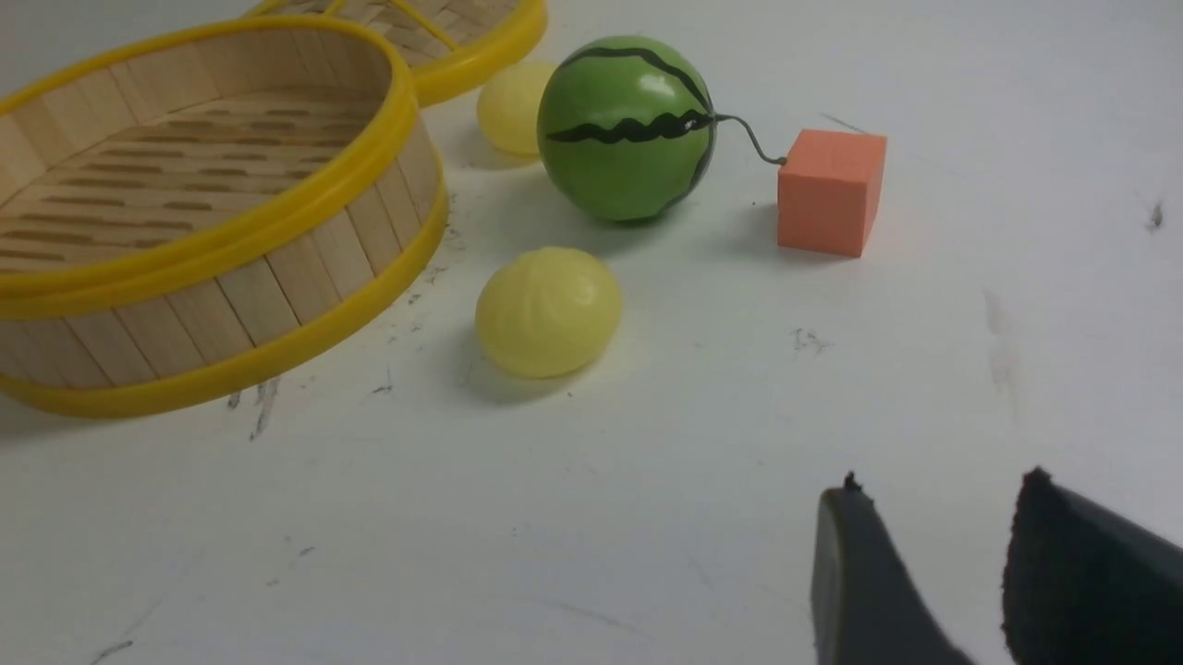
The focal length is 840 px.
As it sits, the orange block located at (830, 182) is 38 mm tall.
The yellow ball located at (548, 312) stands 38 mm high.
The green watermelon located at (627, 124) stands 76 mm high.
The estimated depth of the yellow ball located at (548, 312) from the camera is 292 mm.
